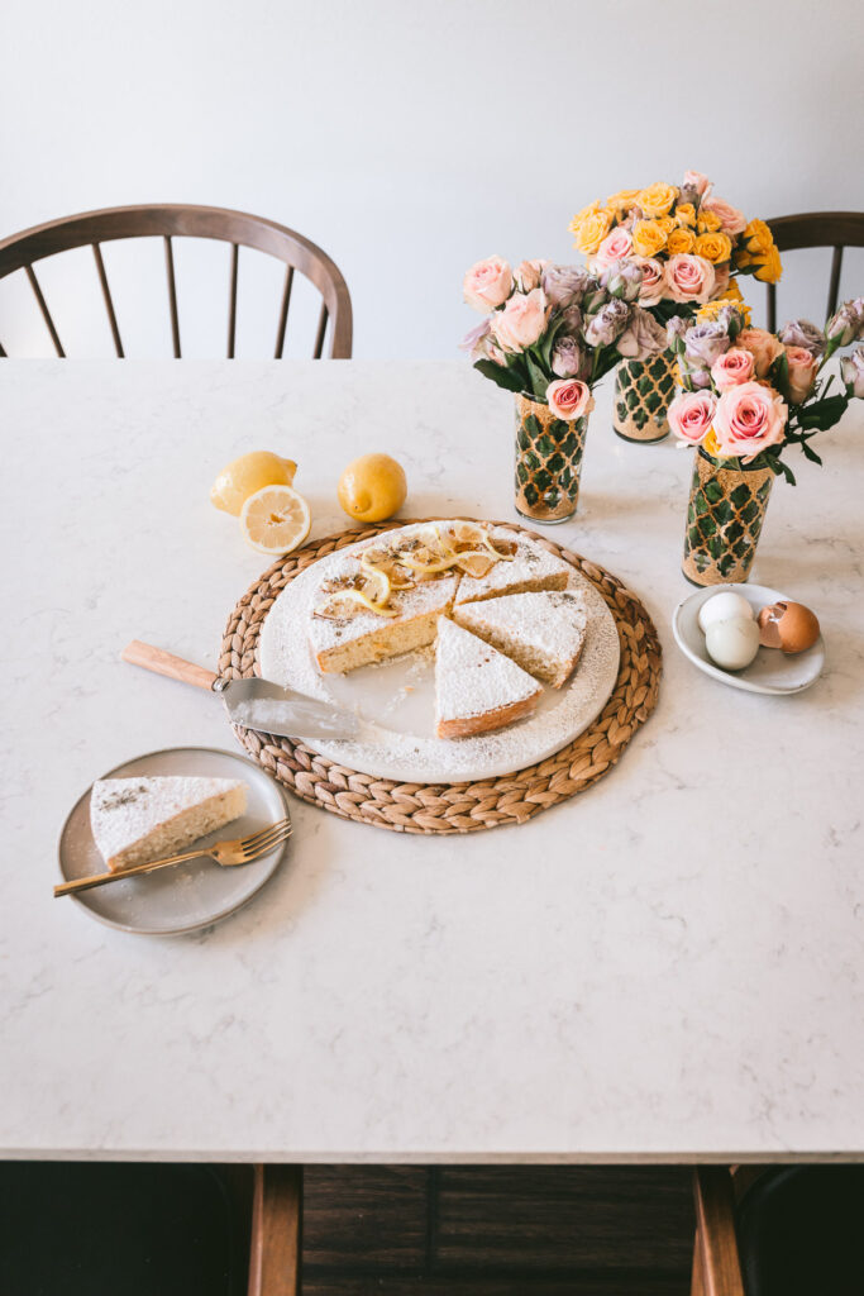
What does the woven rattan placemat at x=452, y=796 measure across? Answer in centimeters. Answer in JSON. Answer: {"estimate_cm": 34}
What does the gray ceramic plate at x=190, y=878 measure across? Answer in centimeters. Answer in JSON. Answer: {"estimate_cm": 19}
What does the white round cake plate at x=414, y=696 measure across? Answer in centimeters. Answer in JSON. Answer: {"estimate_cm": 29}
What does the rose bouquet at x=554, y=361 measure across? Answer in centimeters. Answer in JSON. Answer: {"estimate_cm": 18}
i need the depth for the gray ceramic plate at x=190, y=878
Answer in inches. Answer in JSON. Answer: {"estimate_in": 38}
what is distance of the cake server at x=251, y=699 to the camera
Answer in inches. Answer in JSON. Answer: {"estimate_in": 42}
